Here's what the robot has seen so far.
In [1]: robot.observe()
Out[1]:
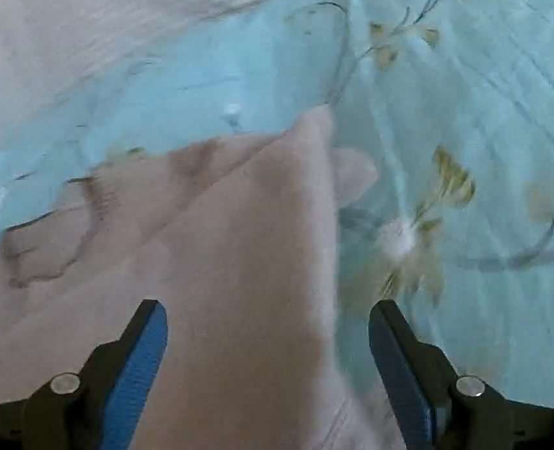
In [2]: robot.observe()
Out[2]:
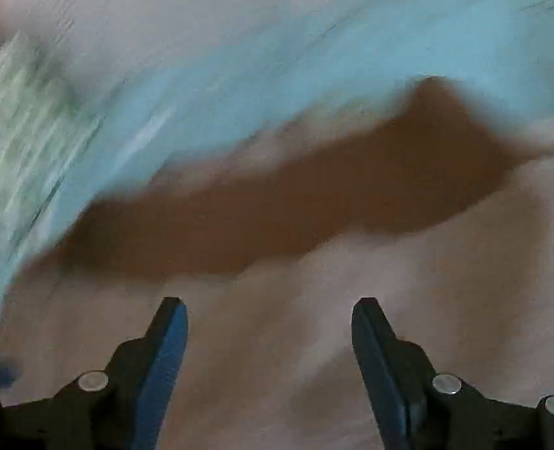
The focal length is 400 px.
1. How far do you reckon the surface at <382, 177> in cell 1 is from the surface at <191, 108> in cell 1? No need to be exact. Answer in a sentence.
The actual distance between the surface at <382, 177> in cell 1 and the surface at <191, 108> in cell 1 is close to 6 inches.
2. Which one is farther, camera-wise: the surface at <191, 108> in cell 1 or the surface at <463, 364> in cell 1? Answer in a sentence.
Between the surface at <191, 108> in cell 1 and the surface at <463, 364> in cell 1, the object deeper in the scene is the surface at <191, 108> in cell 1.
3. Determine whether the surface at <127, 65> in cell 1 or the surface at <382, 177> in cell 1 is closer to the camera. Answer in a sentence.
Measured from the camera, the closer of the surface at <127, 65> in cell 1 and the surface at <382, 177> in cell 1 is the surface at <382, 177> in cell 1.
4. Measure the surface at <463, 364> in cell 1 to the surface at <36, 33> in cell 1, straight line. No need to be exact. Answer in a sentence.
Between the surface at <463, 364> in cell 1 and the surface at <36, 33> in cell 1, the distance is 19 inches.
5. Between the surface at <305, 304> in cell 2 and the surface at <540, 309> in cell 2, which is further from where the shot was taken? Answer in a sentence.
Measured from the camera, the farther of the surface at <540, 309> in cell 2 and the surface at <305, 304> in cell 2 is the surface at <305, 304> in cell 2.
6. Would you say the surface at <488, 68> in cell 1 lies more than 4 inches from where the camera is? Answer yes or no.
yes
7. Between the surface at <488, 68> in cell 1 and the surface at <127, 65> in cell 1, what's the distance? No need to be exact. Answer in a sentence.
The distance separating the surface at <488, 68> in cell 1 and the surface at <127, 65> in cell 1 is roughly 13 inches.
